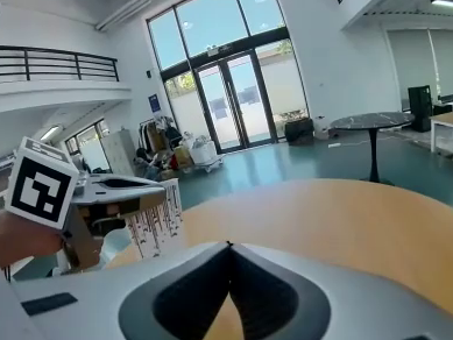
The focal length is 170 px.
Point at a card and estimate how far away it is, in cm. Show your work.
Pixel: (149, 218)
Edge pixels: (126, 223), (182, 214)
Apparent size = sqrt((182 - 126)^2 + (223 - 214)^2) = 57 px
Physical size ≈ 9.0 cm
Distance from the camera = focal length * physical size / apparent size = 170 * 9.0 / 57 = 26.8 cm
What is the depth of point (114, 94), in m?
3.635
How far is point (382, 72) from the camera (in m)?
2.865
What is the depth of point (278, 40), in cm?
331.6
